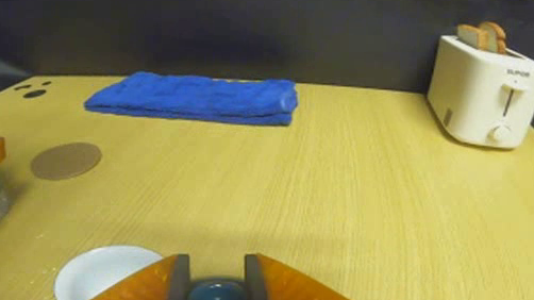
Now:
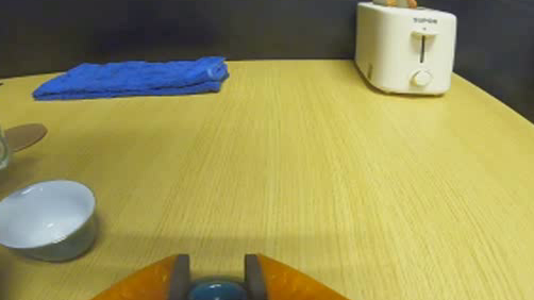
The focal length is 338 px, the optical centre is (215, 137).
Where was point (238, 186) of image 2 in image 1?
[317, 257]
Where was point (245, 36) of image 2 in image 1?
[318, 60]
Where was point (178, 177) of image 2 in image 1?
[251, 237]
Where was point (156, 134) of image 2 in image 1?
[226, 175]
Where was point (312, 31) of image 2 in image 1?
[388, 61]
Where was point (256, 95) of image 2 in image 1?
[328, 131]
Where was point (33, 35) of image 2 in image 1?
[89, 36]
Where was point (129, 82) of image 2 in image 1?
[193, 102]
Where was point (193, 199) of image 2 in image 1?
hidden
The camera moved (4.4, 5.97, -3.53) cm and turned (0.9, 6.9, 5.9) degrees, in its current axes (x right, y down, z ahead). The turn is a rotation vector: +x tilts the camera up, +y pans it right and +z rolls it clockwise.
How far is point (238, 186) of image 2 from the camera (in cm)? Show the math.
In image 1: (317, 257)
Lens distortion: too large to triangulate
Depth ≈ 30.0 cm
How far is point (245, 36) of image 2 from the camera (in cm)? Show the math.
In image 1: (318, 60)
Lens distortion: too large to triangulate
Depth ≈ 63.5 cm
